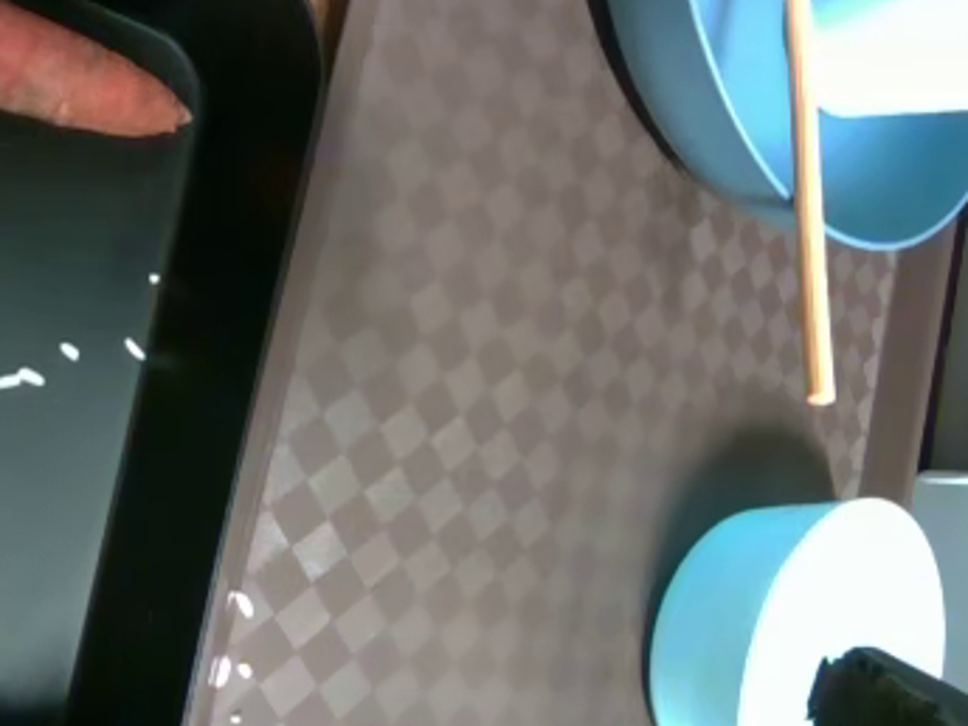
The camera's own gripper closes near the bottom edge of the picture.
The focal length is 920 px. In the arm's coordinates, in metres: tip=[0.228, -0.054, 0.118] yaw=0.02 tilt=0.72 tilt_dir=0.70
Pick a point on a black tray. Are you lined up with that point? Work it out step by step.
Black tray: at (40, 541)
Where the gripper would land if lowered straight down: (53, 517)
Gap right in the picture ≈ -0.002 m
Gap up in the picture ≈ -0.005 m
Picture right, in the arm's axes = (cos(yaw), sin(yaw)) = (cos(0.02), sin(0.02)) = (1.000, 0.020)
Picture up, in the arm's axes = (-sin(yaw), cos(yaw)) = (-0.020, 1.000)
Move = gap right × picture right + gap up × picture up = -0.002 × (1.000, 0.020) + (-0.005) × (-0.020, 1.000) = (-0.002, -0.005) m
New position = tip + move = (0.228, -0.054) + (-0.002, -0.005) = (0.226, -0.059) m
Length of the move = √((-0.002)² + (-0.005)²) = 0.005 m
Lined up (within 0.02 m)? 0.005 < 0.02, so yes
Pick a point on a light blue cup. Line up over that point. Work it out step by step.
Light blue cup: at (803, 583)
Where the gripper would land if lowered straight down: (53, 517)
Gap right in the picture ≈ 0.207 m
Gap up in the picture ≈ -0.032 m
Picture right, in the arm's axes = (cos(yaw), sin(yaw)) = (cos(0.02), sin(0.02)) = (1.000, 0.020)
Picture up, in the arm's axes = (-sin(yaw), cos(yaw)) = (-0.020, 1.000)
Move = gap right × picture right + gap up × picture up = 0.207 × (1.000, 0.020) + (-0.032) × (-0.020, 1.000) = (0.208, -0.028) m
New position = tip + move = (0.228, -0.054) + (0.208, -0.028) = (0.436, -0.082) m
Length of the move = √(0.208² + (-0.028)²) = 0.210 m
Lined up before moving (within 0.02 m)? 0.210 ≥ 0.02, so no
